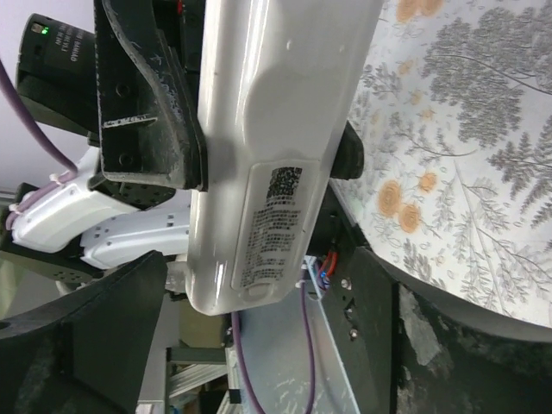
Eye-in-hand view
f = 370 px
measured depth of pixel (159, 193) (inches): 12
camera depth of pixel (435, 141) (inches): 14
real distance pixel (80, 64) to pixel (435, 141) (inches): 12
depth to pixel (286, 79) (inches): 4
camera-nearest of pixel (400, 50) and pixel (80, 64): pixel (80, 64)
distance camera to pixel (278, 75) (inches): 4
